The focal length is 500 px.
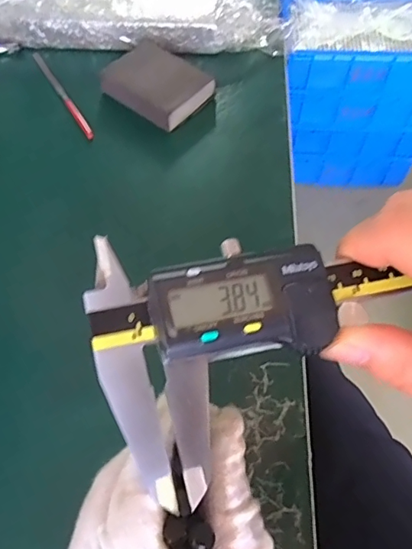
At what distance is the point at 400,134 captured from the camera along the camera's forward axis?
126.3 centimetres

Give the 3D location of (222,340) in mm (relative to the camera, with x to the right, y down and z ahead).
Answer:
(5, 21, 155)

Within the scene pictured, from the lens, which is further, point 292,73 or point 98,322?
point 292,73

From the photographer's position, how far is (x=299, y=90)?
1.173 metres

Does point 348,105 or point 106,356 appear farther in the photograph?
point 348,105

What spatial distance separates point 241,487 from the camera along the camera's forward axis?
0.164m

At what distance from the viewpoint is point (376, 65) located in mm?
1131

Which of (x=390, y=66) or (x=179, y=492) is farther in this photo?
(x=390, y=66)

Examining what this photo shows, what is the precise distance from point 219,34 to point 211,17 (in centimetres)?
1.9

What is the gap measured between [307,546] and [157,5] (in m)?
0.527

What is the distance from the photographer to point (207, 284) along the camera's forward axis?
161 mm

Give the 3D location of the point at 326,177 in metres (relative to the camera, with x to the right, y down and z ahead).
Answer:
(0.318, -0.255, 1.346)

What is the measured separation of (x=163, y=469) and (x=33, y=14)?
538 millimetres

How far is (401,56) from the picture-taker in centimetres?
109.1

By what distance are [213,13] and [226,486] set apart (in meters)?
0.500

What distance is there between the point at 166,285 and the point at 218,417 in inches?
1.97

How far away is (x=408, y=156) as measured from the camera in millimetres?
1322

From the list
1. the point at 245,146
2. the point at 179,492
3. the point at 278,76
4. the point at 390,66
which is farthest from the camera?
the point at 390,66

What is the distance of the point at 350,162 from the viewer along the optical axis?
1321mm

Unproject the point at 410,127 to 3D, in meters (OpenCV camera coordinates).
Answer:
(0.493, -0.354, 1.245)

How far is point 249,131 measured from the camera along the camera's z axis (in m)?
0.493

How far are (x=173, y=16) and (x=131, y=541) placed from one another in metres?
0.522

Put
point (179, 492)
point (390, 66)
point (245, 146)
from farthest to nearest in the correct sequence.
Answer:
point (390, 66)
point (245, 146)
point (179, 492)
